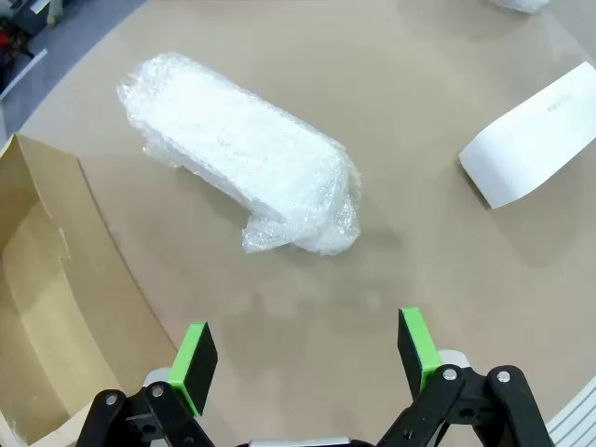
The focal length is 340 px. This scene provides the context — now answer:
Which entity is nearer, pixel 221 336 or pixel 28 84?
pixel 221 336

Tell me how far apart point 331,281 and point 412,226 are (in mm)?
72

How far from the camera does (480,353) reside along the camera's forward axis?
22.2 centimetres

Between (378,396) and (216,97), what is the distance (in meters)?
0.24

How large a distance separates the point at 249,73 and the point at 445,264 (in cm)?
22.6

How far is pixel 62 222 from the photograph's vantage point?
0.22 metres

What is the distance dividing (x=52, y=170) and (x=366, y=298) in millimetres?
284

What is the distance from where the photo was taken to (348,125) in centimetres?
25.5

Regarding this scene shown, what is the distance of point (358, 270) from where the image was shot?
0.797ft

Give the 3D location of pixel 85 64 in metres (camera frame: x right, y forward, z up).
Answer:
(-0.257, 0.312, 0.195)

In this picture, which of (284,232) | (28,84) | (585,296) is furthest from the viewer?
(28,84)

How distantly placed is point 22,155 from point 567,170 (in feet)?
1.50

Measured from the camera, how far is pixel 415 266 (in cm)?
23.7

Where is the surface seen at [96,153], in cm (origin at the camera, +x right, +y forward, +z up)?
(-20.5, 29.2, 7.6)

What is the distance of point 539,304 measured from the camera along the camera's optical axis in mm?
217

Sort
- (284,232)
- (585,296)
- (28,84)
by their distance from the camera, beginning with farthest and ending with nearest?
(28,84) → (585,296) → (284,232)

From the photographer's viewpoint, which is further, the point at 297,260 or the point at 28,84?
the point at 28,84

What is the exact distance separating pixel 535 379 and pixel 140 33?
0.51 metres

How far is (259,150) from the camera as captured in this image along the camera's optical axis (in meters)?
0.18

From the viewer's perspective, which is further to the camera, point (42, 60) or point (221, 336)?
point (42, 60)

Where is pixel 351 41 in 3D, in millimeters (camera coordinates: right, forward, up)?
(44, 263, 163)

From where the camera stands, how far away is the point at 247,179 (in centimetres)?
17.9

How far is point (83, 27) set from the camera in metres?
1.55
